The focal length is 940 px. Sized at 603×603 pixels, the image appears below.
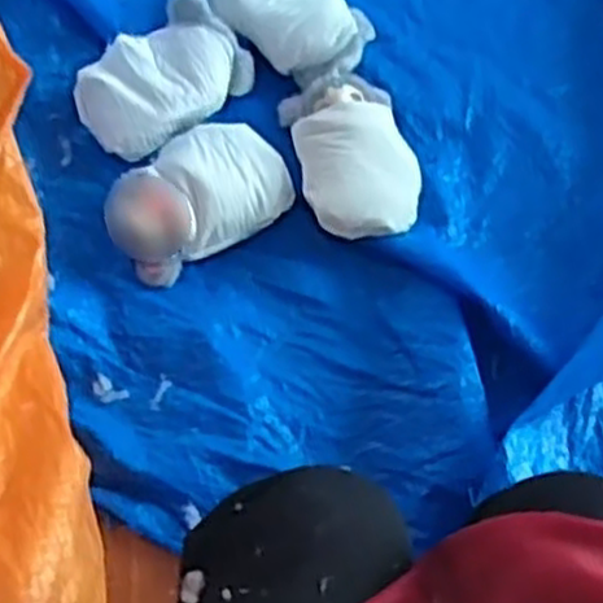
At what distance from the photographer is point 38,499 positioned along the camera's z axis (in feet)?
2.263

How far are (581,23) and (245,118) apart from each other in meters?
0.402

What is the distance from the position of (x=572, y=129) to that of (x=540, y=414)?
377 mm

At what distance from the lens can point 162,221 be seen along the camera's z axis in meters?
0.938

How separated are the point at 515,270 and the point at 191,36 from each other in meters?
0.411

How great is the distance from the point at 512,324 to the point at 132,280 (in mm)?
377

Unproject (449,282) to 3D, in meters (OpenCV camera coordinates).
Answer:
(0.141, -0.018, 0.894)

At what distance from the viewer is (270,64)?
1037 mm

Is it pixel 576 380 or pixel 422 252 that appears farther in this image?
pixel 422 252

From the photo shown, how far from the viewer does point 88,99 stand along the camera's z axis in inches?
39.16

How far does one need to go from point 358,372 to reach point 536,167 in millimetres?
297

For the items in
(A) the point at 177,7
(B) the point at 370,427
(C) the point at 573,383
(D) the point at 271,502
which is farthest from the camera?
(A) the point at 177,7

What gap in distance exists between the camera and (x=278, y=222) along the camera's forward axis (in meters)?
0.984

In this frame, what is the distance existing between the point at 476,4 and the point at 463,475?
572 mm

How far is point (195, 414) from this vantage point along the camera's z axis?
88.4 cm

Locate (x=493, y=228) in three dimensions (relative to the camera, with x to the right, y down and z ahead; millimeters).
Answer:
(201, -74, 981)

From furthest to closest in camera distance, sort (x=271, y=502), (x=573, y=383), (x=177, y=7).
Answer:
(x=177, y=7) → (x=573, y=383) → (x=271, y=502)

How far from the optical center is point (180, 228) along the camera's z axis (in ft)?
3.074

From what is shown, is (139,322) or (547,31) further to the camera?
(547,31)

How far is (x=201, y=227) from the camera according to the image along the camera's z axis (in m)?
0.943

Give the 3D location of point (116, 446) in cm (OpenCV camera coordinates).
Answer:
(-17.2, 13.6, 87.0)

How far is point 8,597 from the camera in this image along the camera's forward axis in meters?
0.635

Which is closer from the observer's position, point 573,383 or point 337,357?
point 573,383
